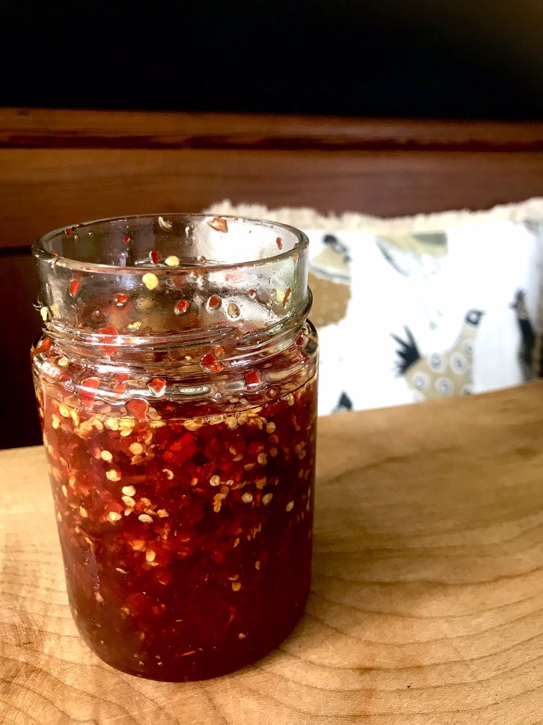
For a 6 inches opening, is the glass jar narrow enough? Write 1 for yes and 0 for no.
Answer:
1
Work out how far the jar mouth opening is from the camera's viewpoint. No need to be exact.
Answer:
approx. 10 inches
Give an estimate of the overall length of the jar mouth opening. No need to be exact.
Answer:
approx. 3 inches
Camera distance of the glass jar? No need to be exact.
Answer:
approx. 8 inches
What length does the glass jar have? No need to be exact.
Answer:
approx. 4 inches
